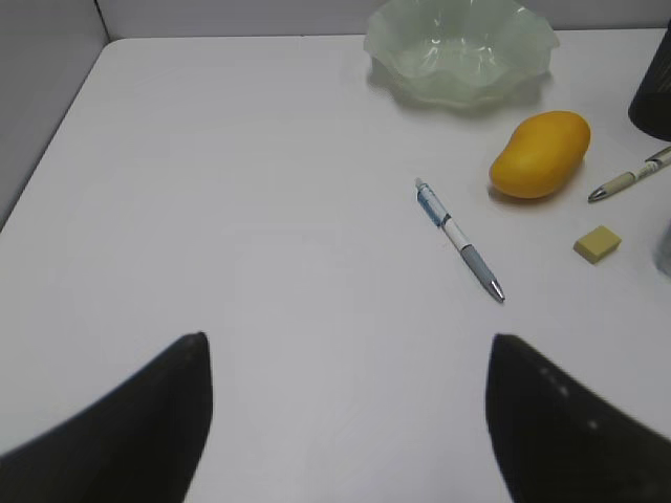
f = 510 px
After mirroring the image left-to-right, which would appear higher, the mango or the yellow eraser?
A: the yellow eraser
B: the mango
B
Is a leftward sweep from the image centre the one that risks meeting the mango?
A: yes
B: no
B
